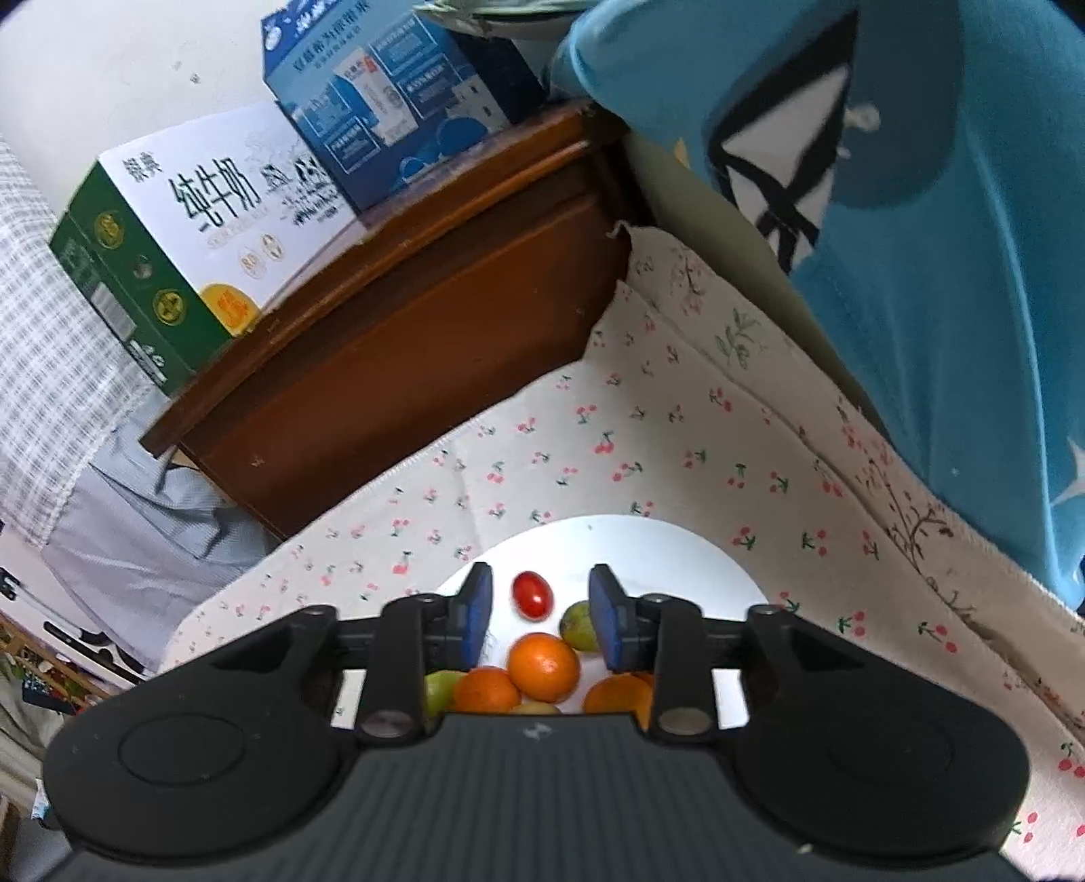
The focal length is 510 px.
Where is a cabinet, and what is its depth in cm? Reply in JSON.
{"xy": [435, 285], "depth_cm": 33.7}
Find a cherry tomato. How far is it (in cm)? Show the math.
Location: (531, 596)
Edge pixels: (532, 571), (532, 621)
Apparent span = 621 − 571 = 50 px
Real span ≈ 2.4 cm
Distance = focal length × real span ÷ apparent span = 510 × 2.4 ÷ 50 = 24.5 cm
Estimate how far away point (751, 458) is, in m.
0.228
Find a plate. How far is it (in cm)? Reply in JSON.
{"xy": [685, 553], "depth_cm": 21.3}
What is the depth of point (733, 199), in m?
0.153
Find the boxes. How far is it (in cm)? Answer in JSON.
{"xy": [204, 224], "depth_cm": 31.7}
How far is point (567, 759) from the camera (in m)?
0.050
